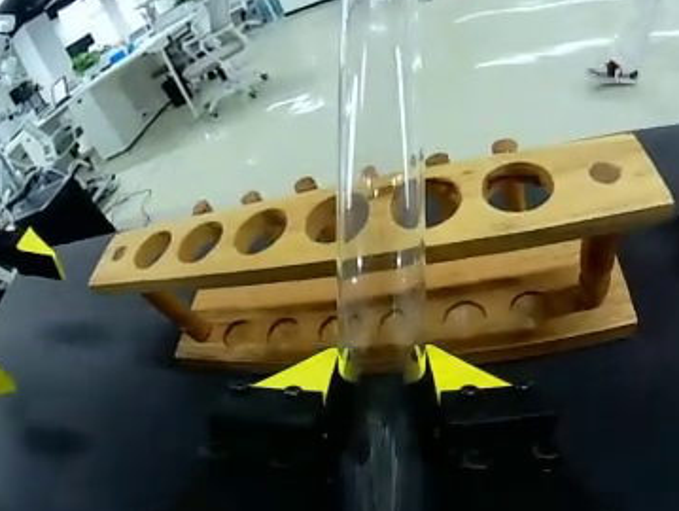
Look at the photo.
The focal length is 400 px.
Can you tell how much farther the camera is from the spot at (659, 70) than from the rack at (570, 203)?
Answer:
approx. 4.3 ft
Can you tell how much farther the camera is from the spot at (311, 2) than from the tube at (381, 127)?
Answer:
approx. 13.5 ft
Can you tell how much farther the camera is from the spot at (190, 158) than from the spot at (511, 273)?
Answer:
approx. 7.6 ft
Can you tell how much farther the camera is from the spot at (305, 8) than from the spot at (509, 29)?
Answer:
approx. 7.0 ft
